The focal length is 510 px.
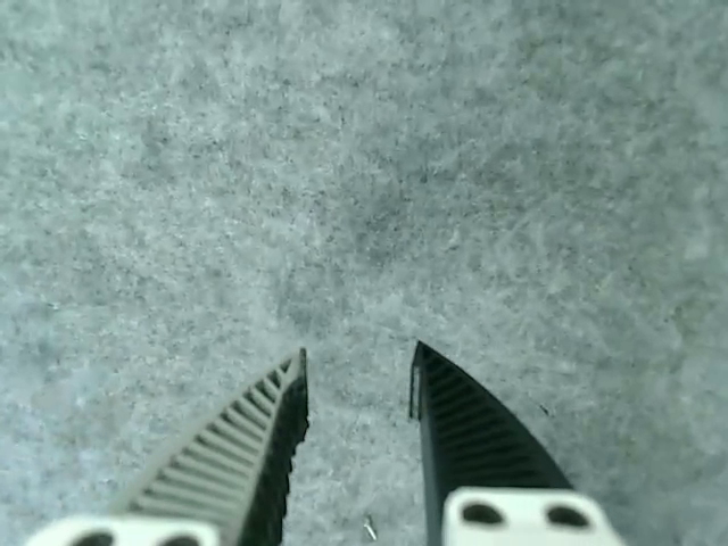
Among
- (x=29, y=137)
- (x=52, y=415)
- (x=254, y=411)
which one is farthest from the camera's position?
(x=52, y=415)

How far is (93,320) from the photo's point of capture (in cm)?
17.0

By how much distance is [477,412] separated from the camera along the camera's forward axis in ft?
0.340

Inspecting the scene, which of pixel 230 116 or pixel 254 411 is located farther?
pixel 230 116

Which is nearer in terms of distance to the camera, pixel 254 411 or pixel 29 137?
pixel 254 411

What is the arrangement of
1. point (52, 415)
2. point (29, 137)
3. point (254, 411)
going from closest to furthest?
point (254, 411) < point (29, 137) < point (52, 415)

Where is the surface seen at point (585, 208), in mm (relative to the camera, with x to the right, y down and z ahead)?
(72, -21, 165)

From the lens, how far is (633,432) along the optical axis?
184mm

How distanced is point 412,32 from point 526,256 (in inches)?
3.07

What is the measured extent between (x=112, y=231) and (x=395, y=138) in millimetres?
94

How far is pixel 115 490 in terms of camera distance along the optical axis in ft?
0.604

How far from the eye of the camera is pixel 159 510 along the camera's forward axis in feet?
0.255

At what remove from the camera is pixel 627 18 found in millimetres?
153

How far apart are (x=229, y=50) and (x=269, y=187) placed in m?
0.041

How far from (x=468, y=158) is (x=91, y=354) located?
0.139 metres

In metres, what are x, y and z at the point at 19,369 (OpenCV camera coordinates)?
(-0.115, 0.032, 0.173)

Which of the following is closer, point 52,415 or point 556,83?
point 556,83

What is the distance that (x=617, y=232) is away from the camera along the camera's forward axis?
167mm

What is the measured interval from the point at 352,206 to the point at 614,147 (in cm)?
8.4

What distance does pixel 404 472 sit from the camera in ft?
0.606

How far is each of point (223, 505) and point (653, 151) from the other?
159 mm

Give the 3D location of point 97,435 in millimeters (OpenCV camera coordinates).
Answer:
(-92, 56, 179)

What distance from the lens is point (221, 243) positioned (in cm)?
16.5
